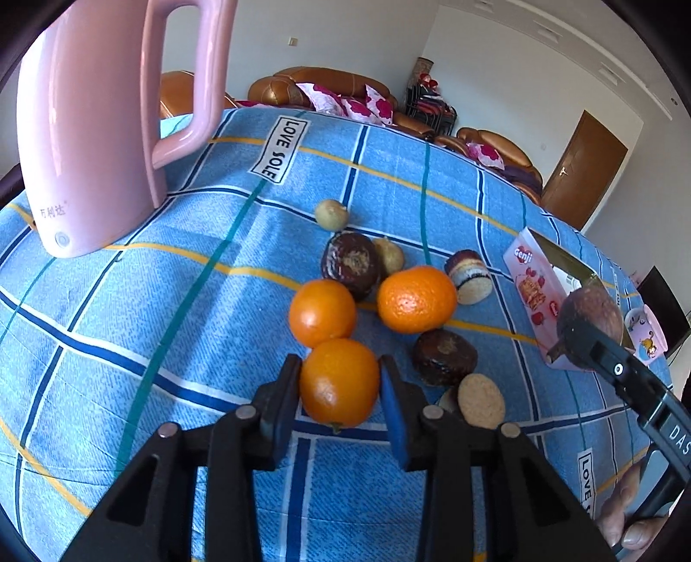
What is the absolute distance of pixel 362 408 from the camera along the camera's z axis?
0.10m

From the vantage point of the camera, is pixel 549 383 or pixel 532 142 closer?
pixel 549 383

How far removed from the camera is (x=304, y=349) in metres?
0.13

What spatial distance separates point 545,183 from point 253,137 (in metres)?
4.38

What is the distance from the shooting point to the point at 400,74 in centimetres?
271.6

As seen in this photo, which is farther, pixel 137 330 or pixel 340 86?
pixel 340 86

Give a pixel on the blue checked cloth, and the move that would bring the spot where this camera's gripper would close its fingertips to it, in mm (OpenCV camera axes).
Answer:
[129, 329], offset (-108, -17, -25)

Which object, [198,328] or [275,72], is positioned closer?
[198,328]

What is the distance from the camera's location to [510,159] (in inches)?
103.83

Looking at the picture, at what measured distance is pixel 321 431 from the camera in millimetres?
108

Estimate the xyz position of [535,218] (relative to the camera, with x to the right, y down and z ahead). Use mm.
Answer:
(278, -109, 283)

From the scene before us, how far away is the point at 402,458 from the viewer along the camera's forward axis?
6.7 centimetres

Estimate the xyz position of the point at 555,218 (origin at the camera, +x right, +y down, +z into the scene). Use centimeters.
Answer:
(35.1, -12.5, 30.5)

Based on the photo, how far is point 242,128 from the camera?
23.1cm

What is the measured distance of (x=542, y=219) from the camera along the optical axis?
285 mm

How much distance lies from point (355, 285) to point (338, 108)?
2163 mm

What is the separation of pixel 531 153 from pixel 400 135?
415.2 centimetres

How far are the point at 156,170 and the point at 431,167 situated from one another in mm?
279
